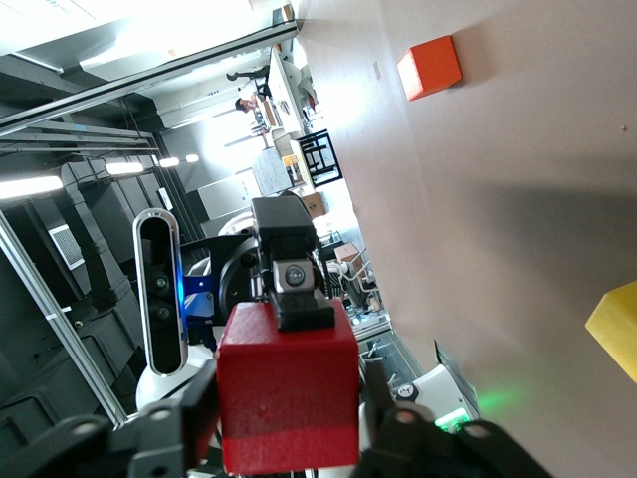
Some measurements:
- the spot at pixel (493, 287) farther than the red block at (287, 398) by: 395 mm
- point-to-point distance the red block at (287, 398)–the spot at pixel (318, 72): 1190 mm
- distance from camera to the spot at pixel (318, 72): 1179 mm
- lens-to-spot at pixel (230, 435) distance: 137 mm
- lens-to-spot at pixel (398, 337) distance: 1438 mm
